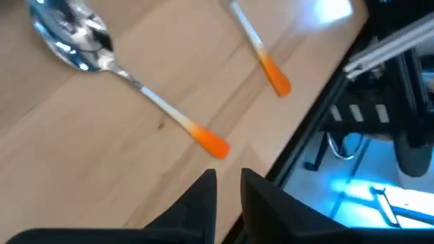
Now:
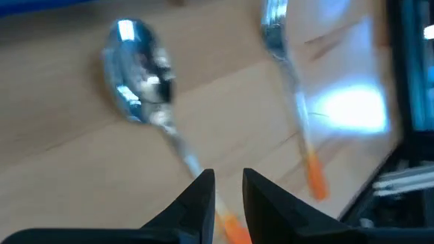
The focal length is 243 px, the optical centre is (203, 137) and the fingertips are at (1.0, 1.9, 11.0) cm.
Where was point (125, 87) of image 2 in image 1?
[58, 42]
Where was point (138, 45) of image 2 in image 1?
[51, 2]
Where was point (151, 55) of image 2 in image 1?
[68, 6]
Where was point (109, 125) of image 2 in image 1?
[65, 80]
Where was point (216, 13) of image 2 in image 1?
out of view
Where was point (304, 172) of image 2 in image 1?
[263, 73]
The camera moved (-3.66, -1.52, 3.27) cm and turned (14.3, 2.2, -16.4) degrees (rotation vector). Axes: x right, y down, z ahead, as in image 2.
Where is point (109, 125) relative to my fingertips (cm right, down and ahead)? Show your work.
Same point in image 1: (65, 80)
Lens distortion: small
With the camera's turn undone = (65, 80) rotated by (-14.3, -2.2, 16.4) degrees = (72, 104)
Shift in x = 72 - 109 = -37 px
Pixels from centre = 72 - 203 = -131 px
Depth = (focal length × move right - pixels from centre × move ahead) / shift = (243 × (-3.66) - (-131) × 3.27) / (-37) = (-889.38 - (-428.37)) / (-37) = -461.01 / (-37) = 12.5 cm
Right of the camera = (x - centre x) × depth / focal length = (109 - 203) × 12.5 / 243 = -4.8 cm
Down from the camera = (y - centre y) × depth / focal length = (125 - 137) × 12.5 / 243 = -0.6 cm
From the fingertips = (right, down, depth) - fingertips = (-4.8, -0.6, 12.5) - (1.0, 1.9, 11.0) = (-5.8, -2.5, 1.5) cm
Would the fingertips close on that exact spot? no
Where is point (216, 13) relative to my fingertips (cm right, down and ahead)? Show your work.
Same point in image 1: out of view, so can't triangulate
Depth by eye ≈ 15.9 cm
Right of the camera = (x - centre x) × depth / focal length = (216 - 203) × 15.9 / 243 = 0.9 cm
Down from the camera = (y - centre y) × depth / focal length = (13 - 137) × 15.9 / 243 = -8.1 cm
From the fingertips = (right, down, depth) - fingertips = (0.9, -8.1, 15.9) - (1.0, 1.9, 11.0) = (-0.1, -10.0, 4.9) cm
Would the fingertips close on that exact spot? no
